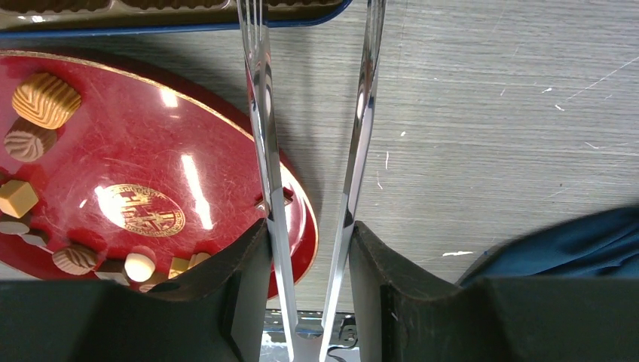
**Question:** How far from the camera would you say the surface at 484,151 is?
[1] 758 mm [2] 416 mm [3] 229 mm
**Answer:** 3

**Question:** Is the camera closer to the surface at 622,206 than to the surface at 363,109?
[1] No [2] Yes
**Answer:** 1

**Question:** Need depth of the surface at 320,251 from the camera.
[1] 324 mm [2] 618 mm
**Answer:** 1

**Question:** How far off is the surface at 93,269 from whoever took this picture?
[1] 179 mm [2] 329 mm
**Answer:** 2

